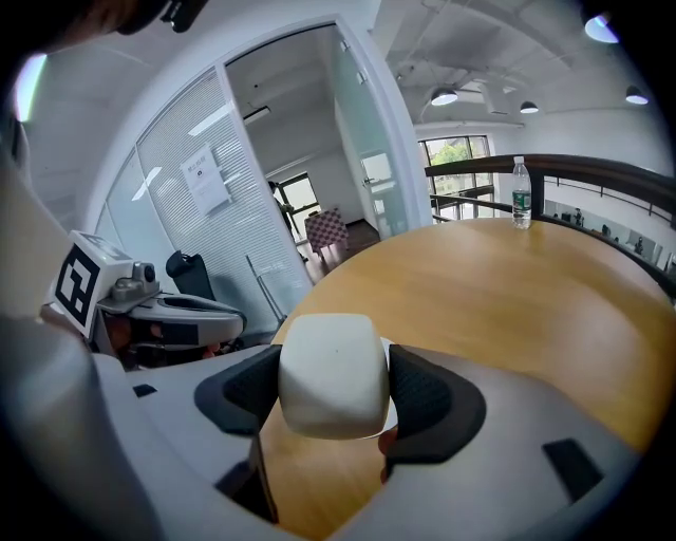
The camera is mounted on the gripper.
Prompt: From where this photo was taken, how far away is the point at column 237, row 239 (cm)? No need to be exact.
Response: Close to 112 cm.

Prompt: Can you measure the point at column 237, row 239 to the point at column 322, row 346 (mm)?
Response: Looks like 1326 mm.

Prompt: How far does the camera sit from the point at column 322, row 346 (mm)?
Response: Its depth is about 74 mm.

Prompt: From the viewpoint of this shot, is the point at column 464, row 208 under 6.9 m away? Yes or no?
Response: Yes

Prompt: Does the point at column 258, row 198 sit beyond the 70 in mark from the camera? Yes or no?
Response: No

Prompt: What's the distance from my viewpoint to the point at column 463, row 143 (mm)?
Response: It's about 3309 mm away.

